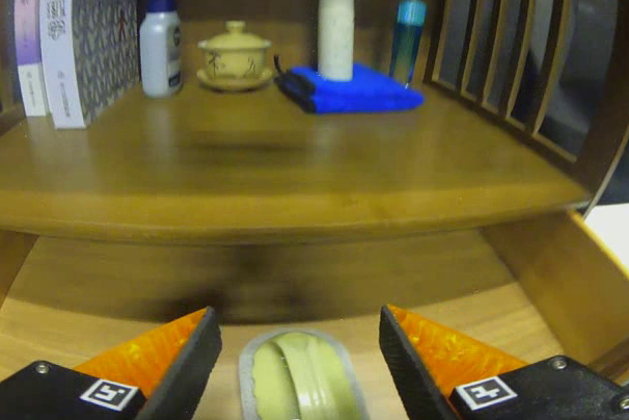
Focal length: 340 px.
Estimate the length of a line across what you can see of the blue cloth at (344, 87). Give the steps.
True size ≈ 13.2 cm
Edge pixels: (283, 89), (404, 86)
Apparent size = √((404 − 283)² + (89 − 86)²) = 121 px
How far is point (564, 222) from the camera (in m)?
0.22
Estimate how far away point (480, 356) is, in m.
0.09
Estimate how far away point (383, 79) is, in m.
0.39
